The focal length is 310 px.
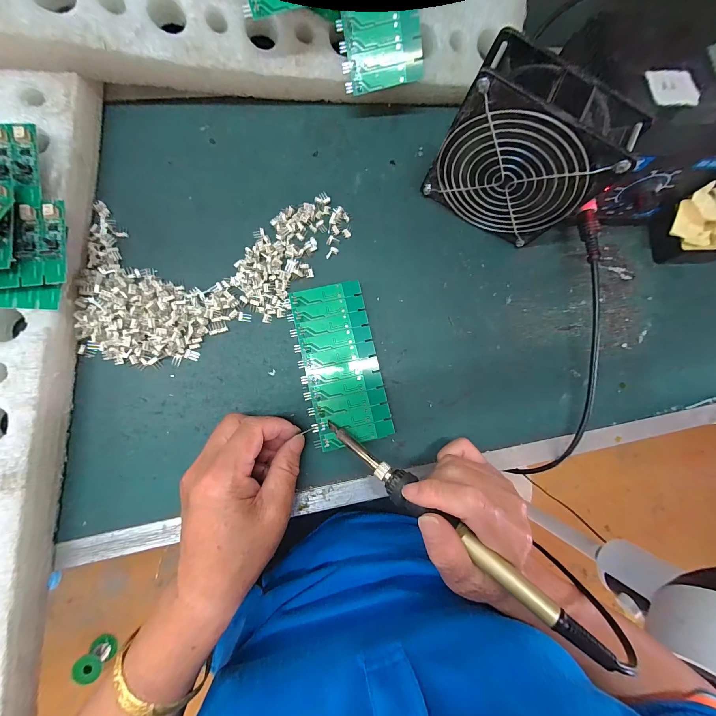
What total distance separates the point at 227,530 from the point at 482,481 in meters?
0.168

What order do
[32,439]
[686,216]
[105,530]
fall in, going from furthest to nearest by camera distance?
[686,216] → [105,530] → [32,439]

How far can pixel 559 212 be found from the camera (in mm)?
254

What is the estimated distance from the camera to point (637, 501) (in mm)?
1176

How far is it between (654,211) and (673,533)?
4.989 ft

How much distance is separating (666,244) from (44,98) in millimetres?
568

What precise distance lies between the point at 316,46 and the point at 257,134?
0.086m

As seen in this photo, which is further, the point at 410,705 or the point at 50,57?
the point at 50,57

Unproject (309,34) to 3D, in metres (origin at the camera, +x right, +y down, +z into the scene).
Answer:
(-0.042, -0.277, 0.266)

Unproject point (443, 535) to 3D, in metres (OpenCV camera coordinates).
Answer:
(0.051, 0.105, 0.185)

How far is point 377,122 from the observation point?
31.0cm

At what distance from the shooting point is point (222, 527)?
0.619 feet

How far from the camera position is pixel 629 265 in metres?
0.327

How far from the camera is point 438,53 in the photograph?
0.937ft

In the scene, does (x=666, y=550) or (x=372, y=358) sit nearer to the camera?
(x=372, y=358)

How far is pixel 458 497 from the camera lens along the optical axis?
0.186 m

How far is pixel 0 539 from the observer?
0.667ft

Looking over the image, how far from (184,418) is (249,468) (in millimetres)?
94

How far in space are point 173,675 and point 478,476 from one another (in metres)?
0.220

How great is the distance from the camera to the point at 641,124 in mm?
206

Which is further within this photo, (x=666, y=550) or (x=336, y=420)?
(x=666, y=550)

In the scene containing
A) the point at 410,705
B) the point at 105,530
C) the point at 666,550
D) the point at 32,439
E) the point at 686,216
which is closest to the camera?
the point at 410,705

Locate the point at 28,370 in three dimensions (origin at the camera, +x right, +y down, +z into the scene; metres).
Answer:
(-0.229, 0.009, 0.216)
